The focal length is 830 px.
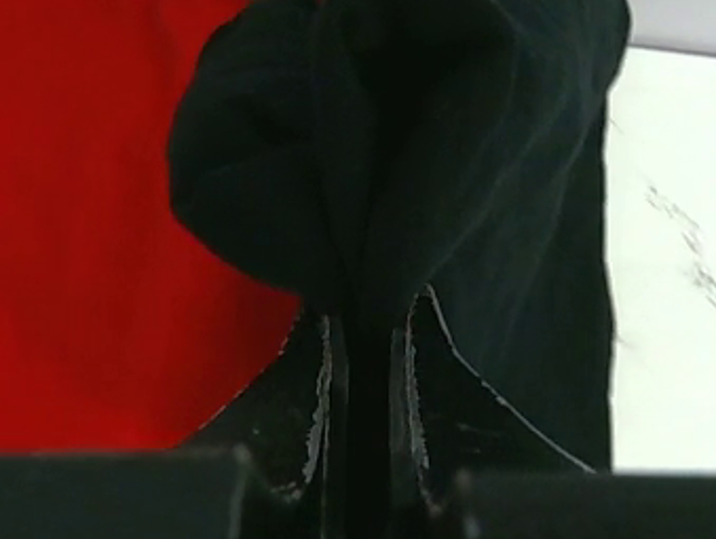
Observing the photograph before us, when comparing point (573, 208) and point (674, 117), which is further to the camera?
point (674, 117)

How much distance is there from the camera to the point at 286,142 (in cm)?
13.9

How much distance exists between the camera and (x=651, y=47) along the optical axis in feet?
1.345

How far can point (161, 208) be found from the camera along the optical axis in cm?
34.6

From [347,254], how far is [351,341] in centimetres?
1.7

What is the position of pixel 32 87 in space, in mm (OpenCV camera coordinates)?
(-134, -75, 340)

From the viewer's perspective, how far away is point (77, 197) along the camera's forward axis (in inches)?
13.48

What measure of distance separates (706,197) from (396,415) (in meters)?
0.360

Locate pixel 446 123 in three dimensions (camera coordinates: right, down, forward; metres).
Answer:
(0.014, -0.023, 0.129)

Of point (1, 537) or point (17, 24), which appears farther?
point (17, 24)

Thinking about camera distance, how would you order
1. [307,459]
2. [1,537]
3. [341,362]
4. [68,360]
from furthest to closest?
[68,360]
[341,362]
[307,459]
[1,537]

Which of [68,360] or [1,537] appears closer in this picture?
[1,537]

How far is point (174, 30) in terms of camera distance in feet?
1.150

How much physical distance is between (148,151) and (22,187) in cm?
5.2

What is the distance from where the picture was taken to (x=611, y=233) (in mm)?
392

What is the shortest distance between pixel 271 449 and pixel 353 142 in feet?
0.196

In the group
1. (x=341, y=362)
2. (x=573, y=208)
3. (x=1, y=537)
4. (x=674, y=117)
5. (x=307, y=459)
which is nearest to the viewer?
(x=1, y=537)

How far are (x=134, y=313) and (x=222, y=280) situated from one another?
0.038m

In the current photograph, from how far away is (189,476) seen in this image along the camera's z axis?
0.035 meters

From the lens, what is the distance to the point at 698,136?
405 millimetres

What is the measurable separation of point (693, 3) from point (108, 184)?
26.8 centimetres

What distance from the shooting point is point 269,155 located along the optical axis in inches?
5.38

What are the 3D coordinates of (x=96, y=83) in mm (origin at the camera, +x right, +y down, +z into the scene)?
(-110, -78, 345)
